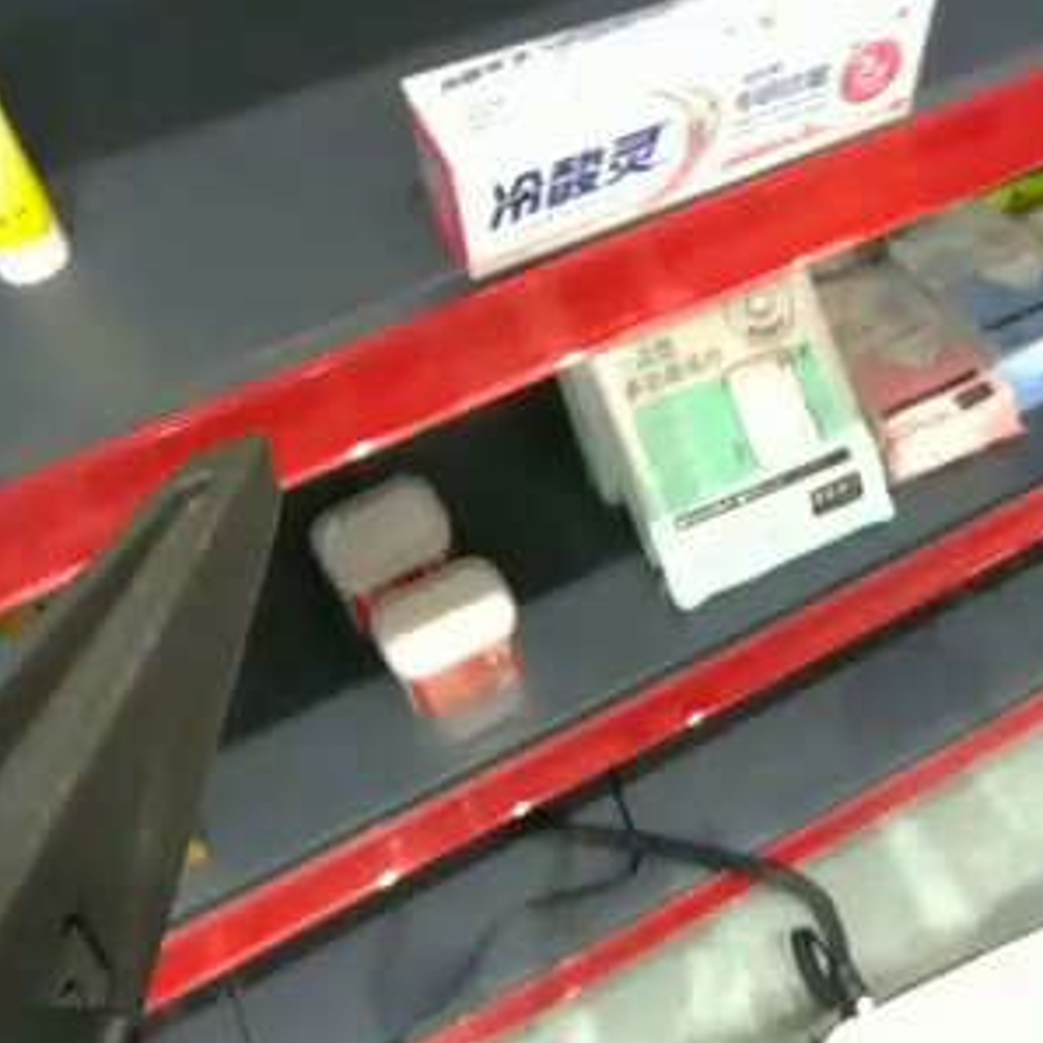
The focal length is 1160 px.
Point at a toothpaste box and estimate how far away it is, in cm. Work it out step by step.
Pixel: (677, 99)
Edge pixels: (657, 4), (719, 190)
Size in pixels = √((719 − 657)² + (190 − 4)²) = 196 px
True size ≈ 6.7 cm
Distance from the camera = focal length × true size / size in pixels = 1160 × 6.7 / 196 = 39.7 cm
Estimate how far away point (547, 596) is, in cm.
80.7
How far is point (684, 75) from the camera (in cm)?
37.7
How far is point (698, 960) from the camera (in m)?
1.122
